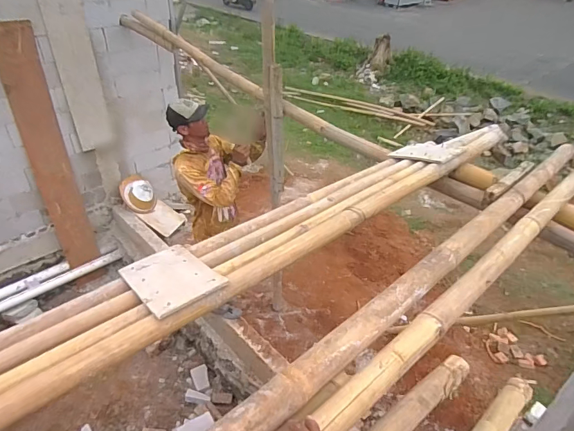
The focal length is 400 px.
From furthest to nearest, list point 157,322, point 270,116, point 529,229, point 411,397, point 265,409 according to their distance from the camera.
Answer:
point 270,116
point 529,229
point 157,322
point 411,397
point 265,409

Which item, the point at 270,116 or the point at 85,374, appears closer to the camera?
the point at 85,374

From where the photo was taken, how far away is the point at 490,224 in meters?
1.108

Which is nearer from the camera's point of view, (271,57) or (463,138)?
(463,138)

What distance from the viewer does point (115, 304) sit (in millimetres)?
933

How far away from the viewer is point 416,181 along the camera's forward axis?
1.336 meters

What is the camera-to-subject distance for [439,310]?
816mm

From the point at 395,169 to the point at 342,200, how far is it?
313 mm

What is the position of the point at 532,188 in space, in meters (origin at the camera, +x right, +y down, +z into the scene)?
(0.824, -0.092, 1.340)

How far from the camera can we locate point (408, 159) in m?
1.523

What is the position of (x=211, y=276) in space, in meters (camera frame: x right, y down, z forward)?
(-0.178, 0.144, 0.937)

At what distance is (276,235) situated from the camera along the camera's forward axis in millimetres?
1136

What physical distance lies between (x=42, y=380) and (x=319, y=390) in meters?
0.493

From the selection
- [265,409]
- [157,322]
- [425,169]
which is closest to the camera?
[265,409]

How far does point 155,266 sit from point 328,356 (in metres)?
0.540

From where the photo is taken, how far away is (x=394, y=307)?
80.4cm

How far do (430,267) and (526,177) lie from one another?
71.6 cm

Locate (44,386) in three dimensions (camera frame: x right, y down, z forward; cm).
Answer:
(-43.1, 30.3, 70.9)

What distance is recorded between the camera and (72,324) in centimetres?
89.3

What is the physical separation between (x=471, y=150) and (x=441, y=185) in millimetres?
195

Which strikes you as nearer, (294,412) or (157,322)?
(294,412)

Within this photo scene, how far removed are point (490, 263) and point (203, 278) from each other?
2.229 feet

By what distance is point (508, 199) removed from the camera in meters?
1.197
